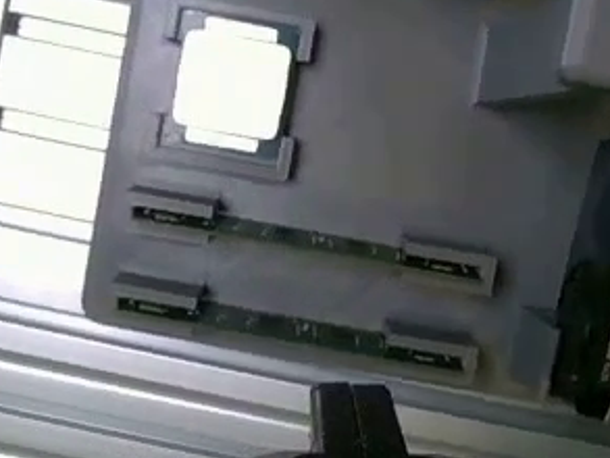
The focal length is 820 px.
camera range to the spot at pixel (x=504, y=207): 0.332 meters
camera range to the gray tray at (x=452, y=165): 0.330 meters
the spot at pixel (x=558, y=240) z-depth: 0.334 meters
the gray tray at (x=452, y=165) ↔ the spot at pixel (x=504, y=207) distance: 0.027 meters
